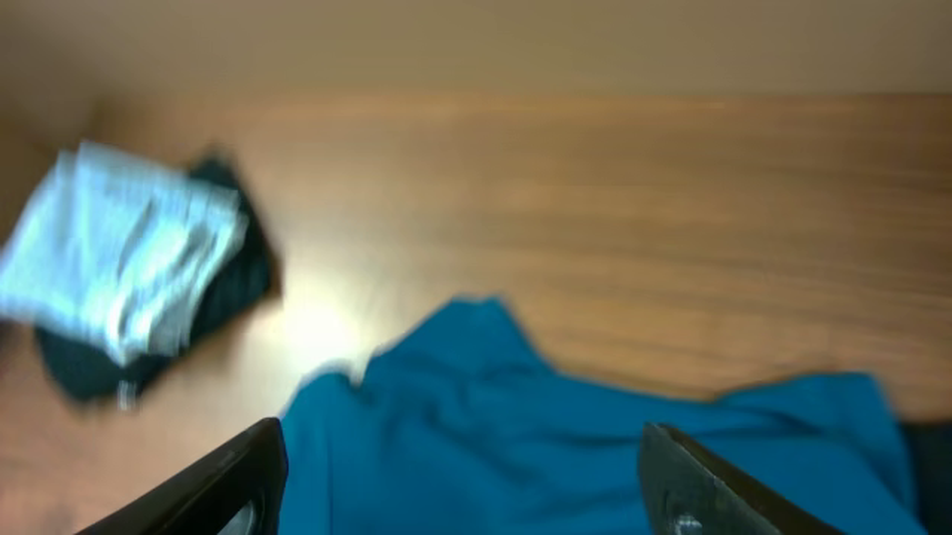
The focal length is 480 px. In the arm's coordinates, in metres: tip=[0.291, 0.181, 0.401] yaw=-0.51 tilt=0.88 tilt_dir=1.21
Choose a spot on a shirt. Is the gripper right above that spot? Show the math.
Shirt: pixel (597, 445)
Spot straight below the gripper: (550, 482)
Gap right in the image ≈ 0.047 m
Gap up in the image ≈ 0.032 m
Image right, in the arm's axes = (cos(yaw), sin(yaw)) = (cos(-0.51), sin(-0.51)) = (0.873, -0.488)
Image up, in the arm's axes = (-sin(yaw), cos(yaw)) = (0.488, 0.873)
Move = gap right * image right + gap up * image up = 0.047 * (0.873, -0.488) + 0.032 * (0.488, 0.873) = (0.057, 0.005) m
New position = tip + move = (0.291, 0.181) + (0.057, 0.005) = (0.348, 0.186) m
Distance to move = sqrt(0.057^2 + 0.005^2) = 0.057 m
Lined up (within 0.02 m)? 0.057 >= 0.02, so no
